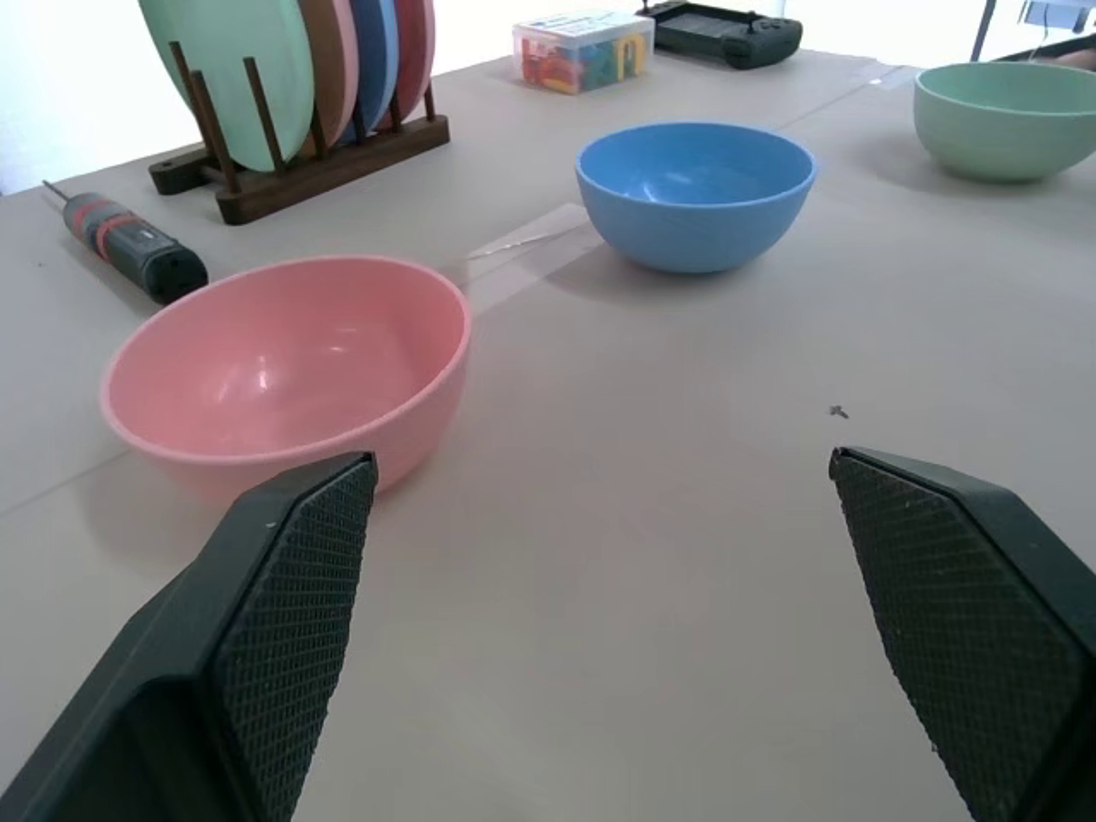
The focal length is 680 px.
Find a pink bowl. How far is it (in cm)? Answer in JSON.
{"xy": [290, 372], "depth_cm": 31.0}
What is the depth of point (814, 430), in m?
0.274
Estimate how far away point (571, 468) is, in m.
0.264
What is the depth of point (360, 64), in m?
0.486
